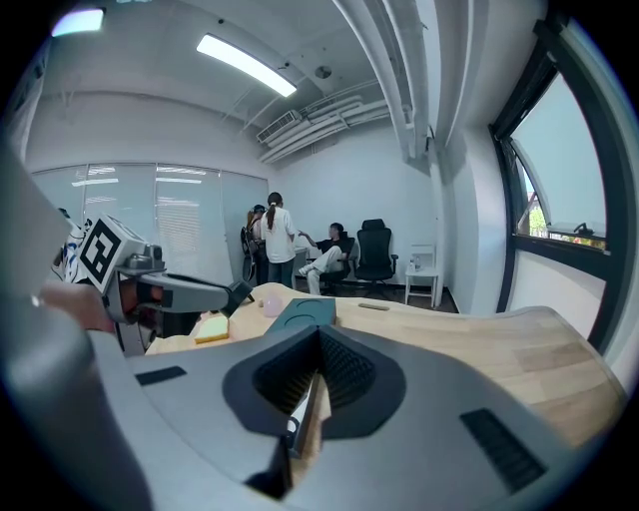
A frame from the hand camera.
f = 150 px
- Which of point (294, 220) and point (404, 259) is the camera farther from?
Options: point (294, 220) | point (404, 259)
- point (294, 220)
- Which object has the greater depth, point (294, 218) or point (415, 238)?
Options: point (294, 218) | point (415, 238)
- point (294, 218)
- distance from camera to point (238, 193)?
Options: 7.3 m | 5.2 m | 2.6 m | 3.7 m
- 2.6 m
